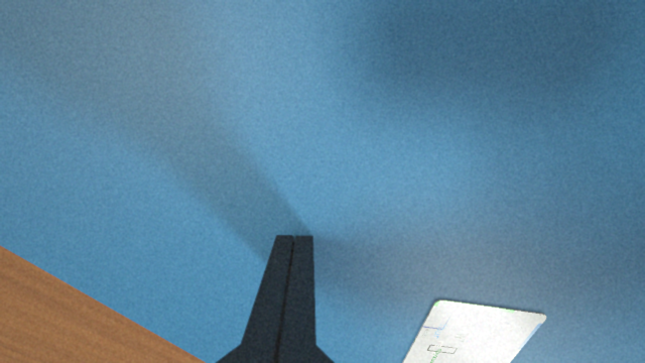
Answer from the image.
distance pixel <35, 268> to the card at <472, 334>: 8.0in
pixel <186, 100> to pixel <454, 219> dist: 4.0in
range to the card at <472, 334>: 5.0in
